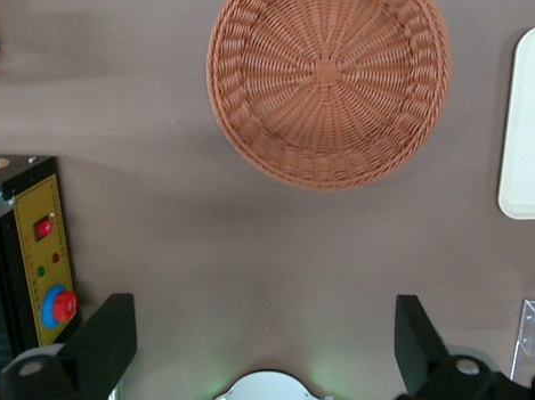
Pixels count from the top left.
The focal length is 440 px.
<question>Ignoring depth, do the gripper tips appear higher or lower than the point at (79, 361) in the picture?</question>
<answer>higher</answer>
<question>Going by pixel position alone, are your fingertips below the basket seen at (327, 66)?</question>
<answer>yes</answer>
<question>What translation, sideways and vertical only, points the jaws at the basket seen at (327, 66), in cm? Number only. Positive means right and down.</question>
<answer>[4.8, -10.3]</answer>
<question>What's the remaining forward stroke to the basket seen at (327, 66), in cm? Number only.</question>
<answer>43.1</answer>
